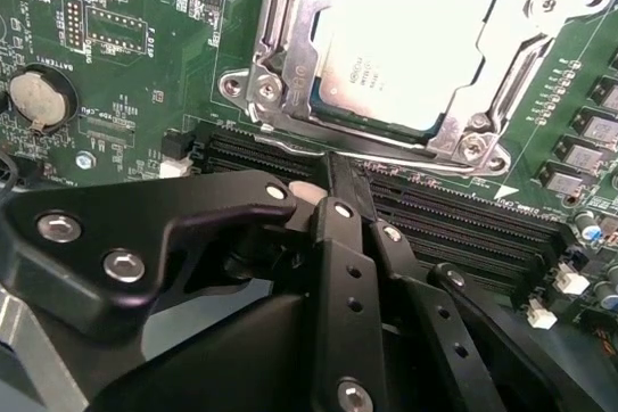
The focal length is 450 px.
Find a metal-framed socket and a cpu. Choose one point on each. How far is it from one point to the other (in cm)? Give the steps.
Metal-framed socket: at (286, 69), depth ≈ 14.1 cm
Cpu: at (417, 41), depth ≈ 13.1 cm
Offset in the image plane ≈ 3.9 cm
Depth offset = 14.1 − 13.1 = 1.0 cm
Total distance = √(offset in the image plane² + depth offset²) = √(3.9² + 1.0²) = 4.0 cm
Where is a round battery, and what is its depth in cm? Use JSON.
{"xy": [35, 97], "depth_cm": 15.8}
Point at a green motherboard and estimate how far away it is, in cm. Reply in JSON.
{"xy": [116, 69], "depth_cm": 15.5}
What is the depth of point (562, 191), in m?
0.153
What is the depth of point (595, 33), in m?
0.131
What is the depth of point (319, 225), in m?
0.107
